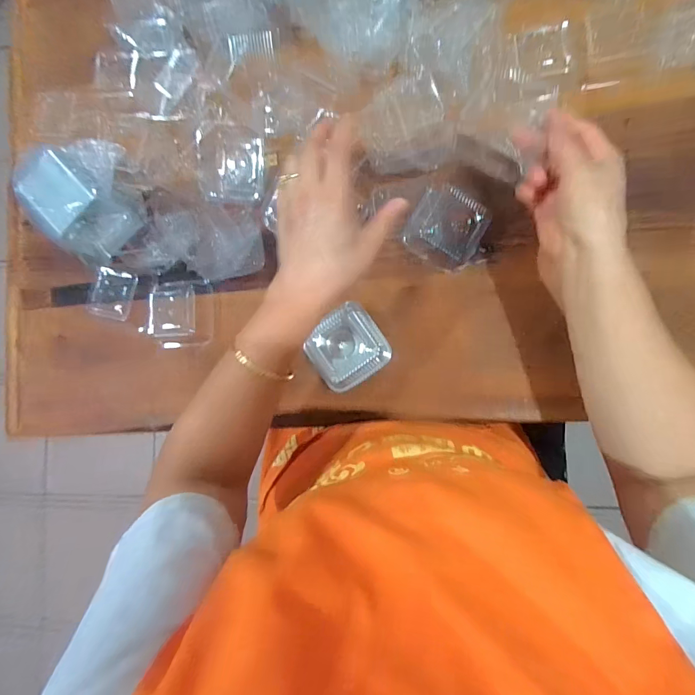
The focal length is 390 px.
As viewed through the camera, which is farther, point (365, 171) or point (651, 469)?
point (365, 171)

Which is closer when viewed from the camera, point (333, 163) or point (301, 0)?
point (333, 163)

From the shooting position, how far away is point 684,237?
0.420 m

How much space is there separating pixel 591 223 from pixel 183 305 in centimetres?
44.7

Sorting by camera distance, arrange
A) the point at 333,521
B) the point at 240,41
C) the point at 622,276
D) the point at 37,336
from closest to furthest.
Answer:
the point at 333,521 → the point at 622,276 → the point at 240,41 → the point at 37,336

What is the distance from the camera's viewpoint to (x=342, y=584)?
7.74 inches

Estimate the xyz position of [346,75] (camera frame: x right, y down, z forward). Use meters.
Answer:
(-0.002, -0.313, 0.445)

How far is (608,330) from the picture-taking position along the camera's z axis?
32.2cm

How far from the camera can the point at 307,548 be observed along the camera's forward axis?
0.723 ft

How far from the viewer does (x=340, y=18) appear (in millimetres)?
454

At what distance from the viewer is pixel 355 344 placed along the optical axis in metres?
0.419

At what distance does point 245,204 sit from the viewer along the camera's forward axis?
0.475 m

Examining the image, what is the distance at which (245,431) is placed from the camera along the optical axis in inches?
13.96

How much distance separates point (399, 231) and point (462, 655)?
0.388 meters

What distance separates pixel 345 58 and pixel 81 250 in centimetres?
39.6

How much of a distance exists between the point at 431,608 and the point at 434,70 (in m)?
0.500

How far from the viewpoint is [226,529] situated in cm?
27.8

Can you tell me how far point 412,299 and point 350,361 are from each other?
0.372ft

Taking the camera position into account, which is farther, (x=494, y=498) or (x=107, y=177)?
(x=107, y=177)

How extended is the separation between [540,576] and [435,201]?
362mm

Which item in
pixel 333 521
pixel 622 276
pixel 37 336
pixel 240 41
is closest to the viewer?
pixel 333 521

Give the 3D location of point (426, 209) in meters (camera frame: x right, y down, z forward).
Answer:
(0.088, -0.153, 0.428)

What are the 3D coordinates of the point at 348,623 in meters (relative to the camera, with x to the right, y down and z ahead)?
(0.001, 0.127, 0.179)
